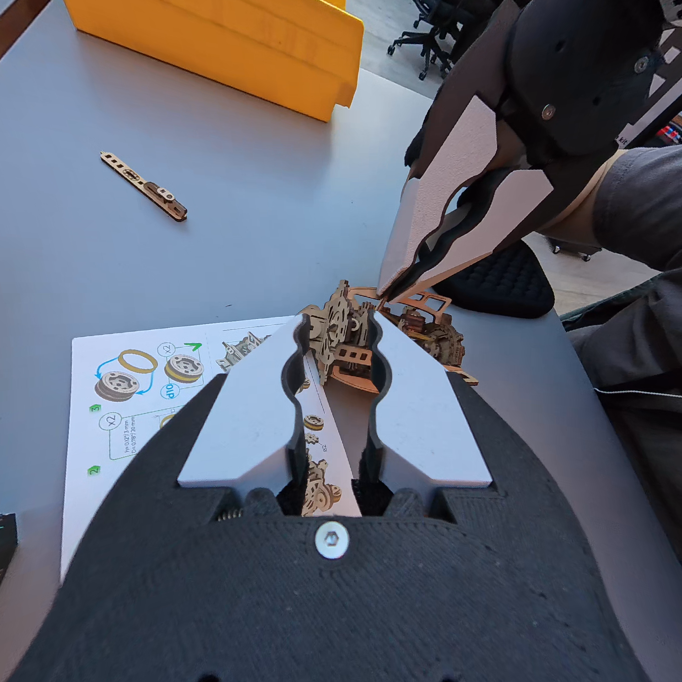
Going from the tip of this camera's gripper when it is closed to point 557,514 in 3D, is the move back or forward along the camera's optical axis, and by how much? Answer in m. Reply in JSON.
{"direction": "back", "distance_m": 0.096}

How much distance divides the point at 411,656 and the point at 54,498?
0.589 ft

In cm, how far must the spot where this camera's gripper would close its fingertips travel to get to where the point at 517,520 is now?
11.4

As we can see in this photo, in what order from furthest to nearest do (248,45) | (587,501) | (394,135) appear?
(394,135) > (248,45) > (587,501)

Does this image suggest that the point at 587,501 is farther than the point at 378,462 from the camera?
Yes

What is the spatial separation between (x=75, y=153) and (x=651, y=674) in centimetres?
57.2

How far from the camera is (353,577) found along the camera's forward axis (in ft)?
0.15

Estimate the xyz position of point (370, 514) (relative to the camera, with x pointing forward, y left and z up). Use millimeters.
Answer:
(181, -19, -110)

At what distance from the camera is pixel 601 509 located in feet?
0.82

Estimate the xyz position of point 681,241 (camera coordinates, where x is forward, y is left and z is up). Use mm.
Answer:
(273, -325, 96)

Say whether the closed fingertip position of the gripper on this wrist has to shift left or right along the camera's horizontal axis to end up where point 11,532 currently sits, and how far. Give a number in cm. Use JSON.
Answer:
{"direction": "left", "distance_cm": 14.2}

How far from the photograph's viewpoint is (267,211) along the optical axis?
0.27m

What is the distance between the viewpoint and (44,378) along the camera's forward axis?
0.16m

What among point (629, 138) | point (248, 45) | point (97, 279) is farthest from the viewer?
point (629, 138)

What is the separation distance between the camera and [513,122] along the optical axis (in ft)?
0.48

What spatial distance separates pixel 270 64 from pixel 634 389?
1.671 ft

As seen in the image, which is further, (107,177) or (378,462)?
(107,177)

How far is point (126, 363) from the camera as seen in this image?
0.567ft

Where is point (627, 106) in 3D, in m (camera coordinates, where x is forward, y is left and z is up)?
(0.134, -0.134, 0.110)

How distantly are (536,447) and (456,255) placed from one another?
8.05 inches

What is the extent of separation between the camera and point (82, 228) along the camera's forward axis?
0.20 meters

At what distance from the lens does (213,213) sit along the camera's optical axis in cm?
24.5

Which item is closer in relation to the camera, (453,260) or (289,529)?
(289,529)

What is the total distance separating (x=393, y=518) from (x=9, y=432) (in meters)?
0.20

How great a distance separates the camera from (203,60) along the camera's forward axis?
30.8 centimetres

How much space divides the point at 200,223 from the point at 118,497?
0.750 feet

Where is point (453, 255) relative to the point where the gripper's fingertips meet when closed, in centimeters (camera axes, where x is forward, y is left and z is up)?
(0.7, -6.3, 3.3)
